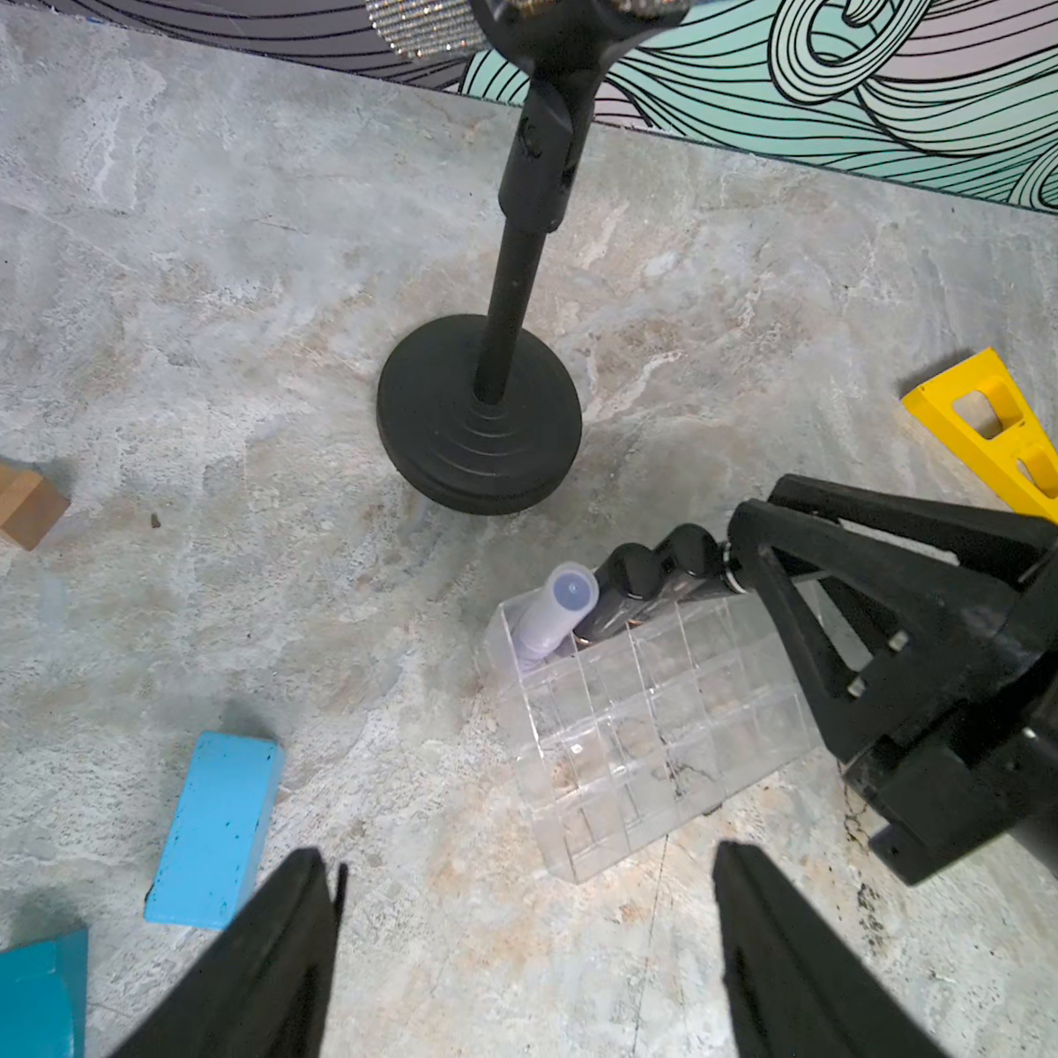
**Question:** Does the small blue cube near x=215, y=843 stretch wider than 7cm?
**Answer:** No

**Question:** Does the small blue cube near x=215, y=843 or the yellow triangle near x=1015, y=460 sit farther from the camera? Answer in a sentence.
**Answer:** Ranking the small blue cube near x=215, y=843 and the yellow triangle near x=1015, y=460 by depth, the farther comes out as the yellow triangle.

